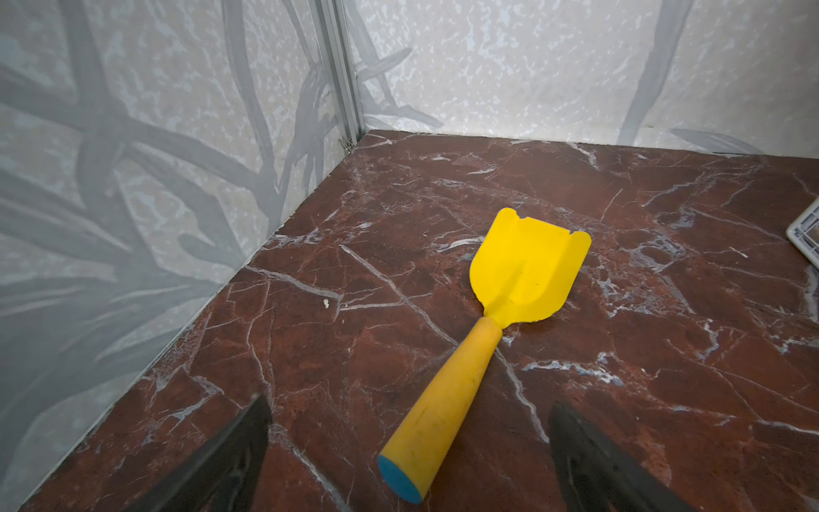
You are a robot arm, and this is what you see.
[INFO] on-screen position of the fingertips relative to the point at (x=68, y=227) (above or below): below
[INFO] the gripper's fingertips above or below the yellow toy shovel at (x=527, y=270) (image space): below
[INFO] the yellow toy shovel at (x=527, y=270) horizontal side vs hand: right
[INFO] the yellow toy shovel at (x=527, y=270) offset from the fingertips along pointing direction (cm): 12.3
